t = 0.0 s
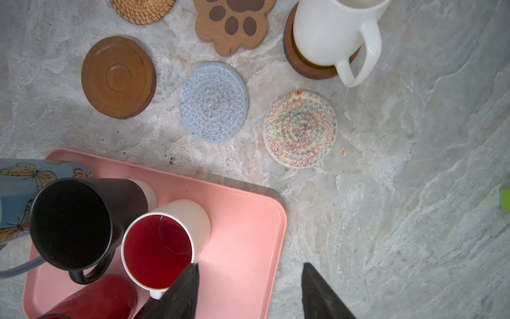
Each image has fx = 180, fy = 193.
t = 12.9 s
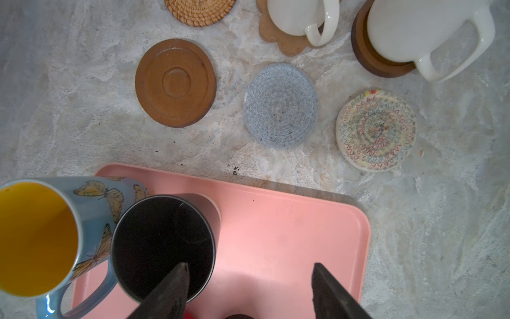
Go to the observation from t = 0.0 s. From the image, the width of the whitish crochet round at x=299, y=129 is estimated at 109 millimeters.
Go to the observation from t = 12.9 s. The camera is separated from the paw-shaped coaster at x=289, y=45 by 246 millimeters.
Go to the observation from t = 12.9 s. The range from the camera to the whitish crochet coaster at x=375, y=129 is 246 millimeters.
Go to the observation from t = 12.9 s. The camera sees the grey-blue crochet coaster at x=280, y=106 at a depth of 246 millimeters.
